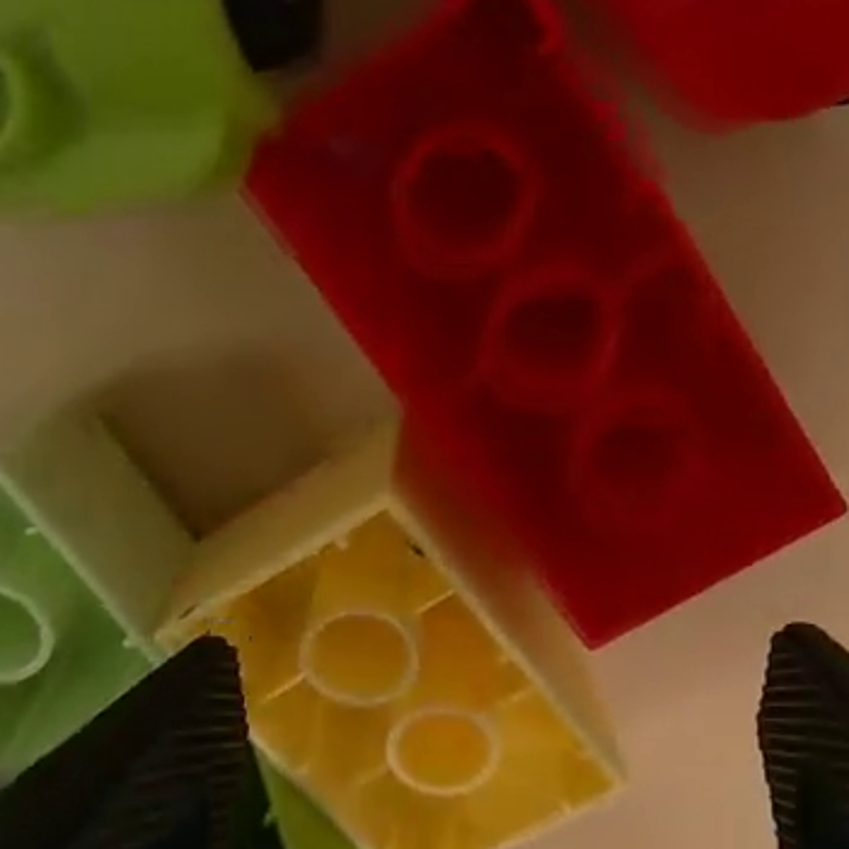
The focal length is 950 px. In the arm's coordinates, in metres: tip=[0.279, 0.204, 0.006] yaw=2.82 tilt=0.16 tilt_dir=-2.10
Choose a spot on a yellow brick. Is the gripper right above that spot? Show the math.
Yellow brick: pixel (405, 683)
Spot straight below the gripper: (503, 622)
Gap right in the picture ≈ -0.011 m
Gap up in the picture ≈ -0.008 m
Picture right, in the arm's axes = (cos(yaw), sin(yaw)) = (cos(2.82), sin(2.82)) = (-0.949, 0.316)
Picture up, in the arm's axes = (-sin(yaw), cos(yaw)) = (-0.316, -0.949)
Move = gap right × picture right + gap up × picture up = -0.011 × (-0.949, 0.316) + (-0.008) × (-0.316, -0.949) = (0.013, 0.004) m
New position = tip + move = (0.279, 0.204) + (0.013, 0.004) = (0.292, 0.208) m
Length of the move = √(0.013² + 0.004²) = 0.014 m
Lined up (within 0.02 m)? 0.014 < 0.02, so yes
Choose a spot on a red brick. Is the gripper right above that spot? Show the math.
Red brick: pixel (543, 322)
Spot straight below the gripper: (503, 622)
Gap right in the picture ≈ 0.004 m
Gap up in the picture ≈ 0.035 m
Picture right, in the arm's axes = (cos(yaw), sin(yaw)) = (cos(2.82), sin(2.82)) = (-0.949, 0.316)
Picture up, in the arm's axes = (-sin(yaw), cos(yaw)) = (-0.316, -0.949)
Move = gap right × picture right + gap up × picture up = 0.004 × (-0.949, 0.316) + 0.035 × (-0.316, -0.949) = (-0.015, -0.032) m
New position = tip + move = (0.279, 0.204) + (-0.015, -0.032) = (0.264, 0.172) m
Length of the move = √((-0.015)² + (-0.032)²) = 0.035 m
Lined up (within 0.02 m)? 0.035 ≥ 0.02, so no
